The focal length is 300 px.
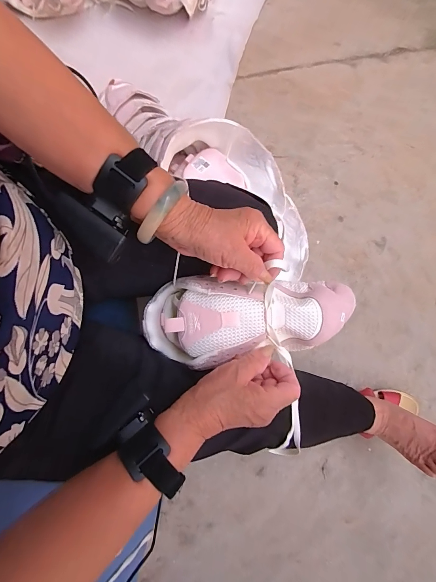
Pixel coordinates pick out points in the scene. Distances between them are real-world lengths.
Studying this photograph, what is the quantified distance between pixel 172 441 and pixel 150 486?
36 mm

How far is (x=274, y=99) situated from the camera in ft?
2.704

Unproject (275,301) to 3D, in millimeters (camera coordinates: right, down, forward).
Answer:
(63, 11, 331)

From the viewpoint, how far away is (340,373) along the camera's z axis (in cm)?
68.2

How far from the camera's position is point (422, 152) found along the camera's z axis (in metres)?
0.781

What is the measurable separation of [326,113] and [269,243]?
0.703 m

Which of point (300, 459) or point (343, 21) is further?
point (343, 21)

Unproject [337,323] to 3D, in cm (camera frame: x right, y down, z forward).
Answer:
(13.3, 3.6, 33.7)

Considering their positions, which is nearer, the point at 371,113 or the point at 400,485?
the point at 400,485

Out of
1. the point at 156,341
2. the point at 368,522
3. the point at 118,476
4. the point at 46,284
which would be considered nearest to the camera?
the point at 118,476

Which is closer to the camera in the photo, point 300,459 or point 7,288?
point 7,288

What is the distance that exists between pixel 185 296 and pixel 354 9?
1055 mm

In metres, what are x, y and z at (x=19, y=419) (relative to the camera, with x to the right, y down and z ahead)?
(-0.183, 0.118, 0.280)

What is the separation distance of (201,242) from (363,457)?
2.117ft

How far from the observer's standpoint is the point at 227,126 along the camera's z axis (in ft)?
1.558

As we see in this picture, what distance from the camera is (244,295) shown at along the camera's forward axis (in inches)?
12.94

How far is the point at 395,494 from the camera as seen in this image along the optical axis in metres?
0.638

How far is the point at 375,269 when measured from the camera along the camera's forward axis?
735mm

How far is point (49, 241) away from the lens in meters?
0.299

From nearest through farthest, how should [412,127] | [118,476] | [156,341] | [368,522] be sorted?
[118,476] → [156,341] → [368,522] → [412,127]

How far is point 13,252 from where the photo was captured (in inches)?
10.34

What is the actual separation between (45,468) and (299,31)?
1143 millimetres

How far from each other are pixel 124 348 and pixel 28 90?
0.255 m
